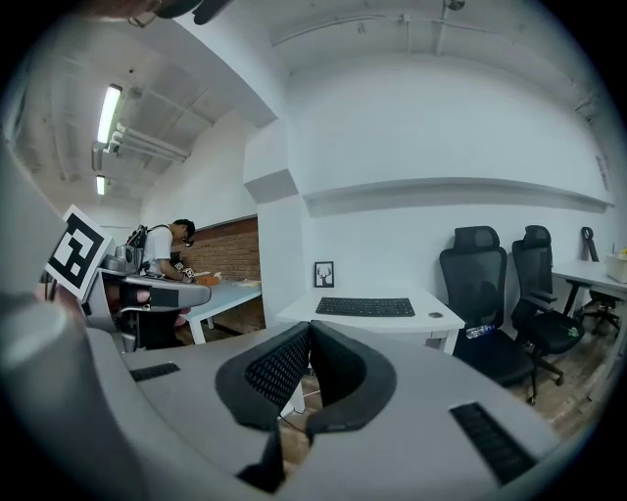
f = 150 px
> What's the distance from my viewpoint to the spot at pixel (321,254), in millimeters? Tell me briefly.
1179 mm, roughly.
> Need to know if the spot at pixel (225,294) is further from the camera than the spot at pixel (431,307).
yes
> i need the depth for the spot at pixel (180,273)
In millimeters, please. Tell me briefly.
Roughly 1210 mm.
